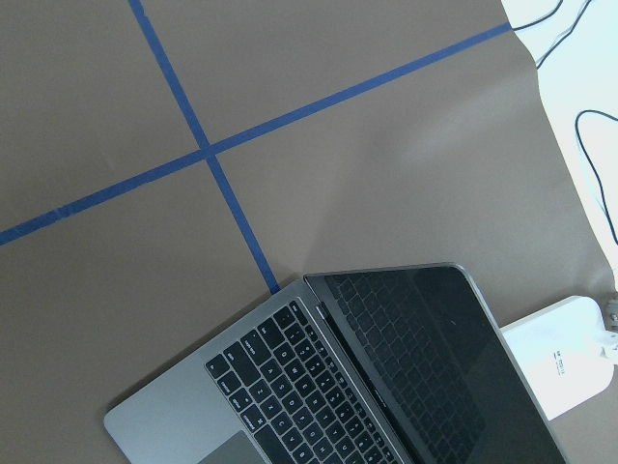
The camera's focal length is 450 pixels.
Find the distance between the spot at pixel (357, 133) and the camera. Measure in metres. Tell me briefly.
Answer:
Roughly 0.470m.
What's the distance to the spot at pixel (550, 198) from the camera position? Measure in metres. Tell me briefly.
Answer:
Estimated at 0.544m.
Do you think the spot at pixel (462, 330) or the spot at pixel (212, 30) is closer to the camera? Answer in a sentence.
Answer:
That's the spot at pixel (462, 330).
